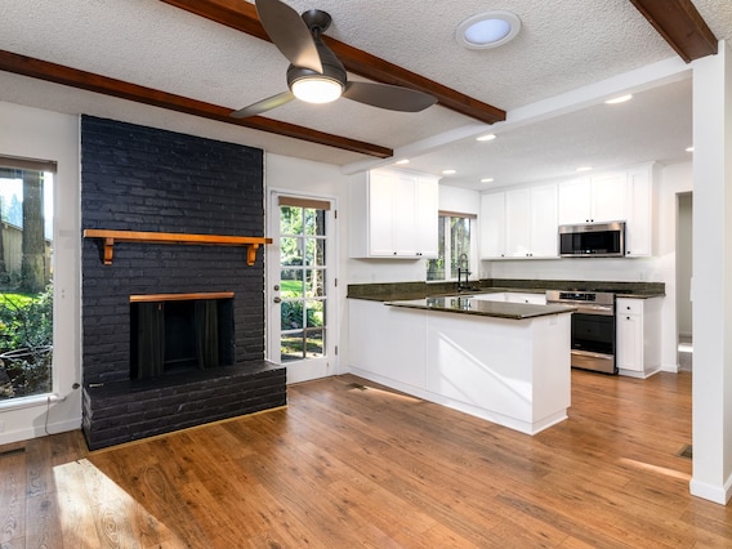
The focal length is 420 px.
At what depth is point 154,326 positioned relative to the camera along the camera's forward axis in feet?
11.9

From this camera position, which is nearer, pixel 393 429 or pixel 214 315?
pixel 393 429

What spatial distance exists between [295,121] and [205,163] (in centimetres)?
100

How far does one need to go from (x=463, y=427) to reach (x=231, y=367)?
2102 mm

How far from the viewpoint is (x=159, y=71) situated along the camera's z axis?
256 cm

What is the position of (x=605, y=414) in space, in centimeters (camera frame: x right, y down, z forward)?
(206, 121, 372)

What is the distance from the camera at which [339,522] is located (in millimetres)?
2146

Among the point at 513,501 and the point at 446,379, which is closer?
the point at 513,501

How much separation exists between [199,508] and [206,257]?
2.28m

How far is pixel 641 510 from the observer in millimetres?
2277

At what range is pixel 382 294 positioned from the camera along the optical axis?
5.36m

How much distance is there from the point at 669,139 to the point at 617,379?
2571mm

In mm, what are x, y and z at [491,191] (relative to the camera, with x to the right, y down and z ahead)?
(1937, -1288, 6604)

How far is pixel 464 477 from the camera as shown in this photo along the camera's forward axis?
2.62 m

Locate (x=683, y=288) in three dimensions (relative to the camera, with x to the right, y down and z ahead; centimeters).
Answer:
(483, 21, 662)

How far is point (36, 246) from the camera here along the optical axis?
3.22 metres

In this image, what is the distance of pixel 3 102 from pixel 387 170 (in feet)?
11.7

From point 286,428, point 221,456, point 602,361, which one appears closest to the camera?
point 221,456

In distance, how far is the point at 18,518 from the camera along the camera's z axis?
2124 millimetres

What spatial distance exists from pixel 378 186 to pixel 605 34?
2913mm

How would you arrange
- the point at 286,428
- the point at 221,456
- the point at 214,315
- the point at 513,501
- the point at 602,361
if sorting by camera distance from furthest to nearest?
the point at 602,361
the point at 214,315
the point at 286,428
the point at 221,456
the point at 513,501

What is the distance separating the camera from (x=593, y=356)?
518 cm

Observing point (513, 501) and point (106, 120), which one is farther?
point (106, 120)
